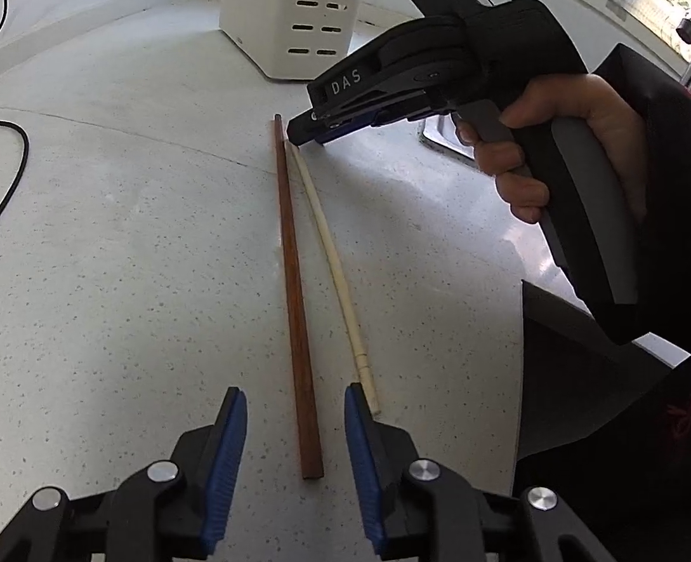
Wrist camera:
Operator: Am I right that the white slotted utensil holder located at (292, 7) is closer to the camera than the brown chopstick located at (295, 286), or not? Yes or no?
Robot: No.
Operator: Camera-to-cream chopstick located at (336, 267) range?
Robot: Roughly 19.7 centimeters.
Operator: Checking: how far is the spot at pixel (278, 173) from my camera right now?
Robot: Roughly 23.5 centimeters.
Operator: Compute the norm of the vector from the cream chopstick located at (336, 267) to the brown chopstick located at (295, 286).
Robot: Roughly 2.6 centimeters.
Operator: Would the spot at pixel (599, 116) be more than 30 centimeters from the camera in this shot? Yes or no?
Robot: No.
